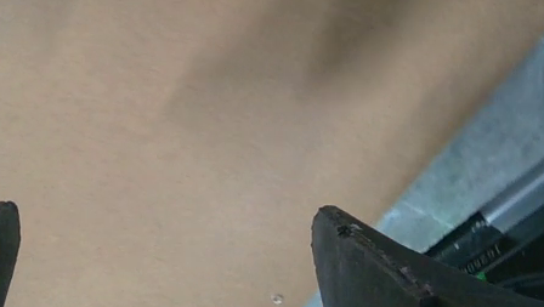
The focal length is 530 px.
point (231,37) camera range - 178 mm.
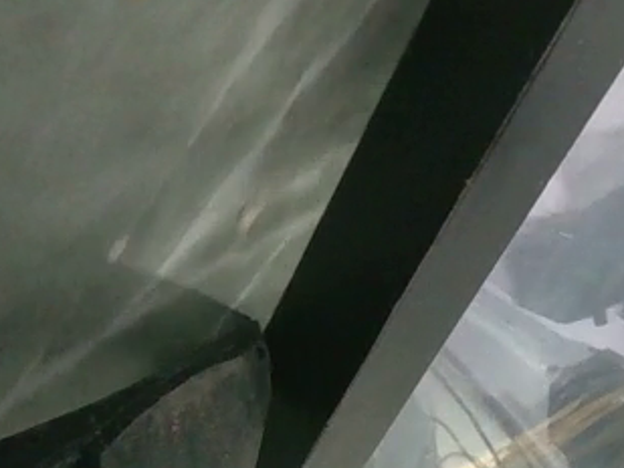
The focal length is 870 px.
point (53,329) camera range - 123 mm.
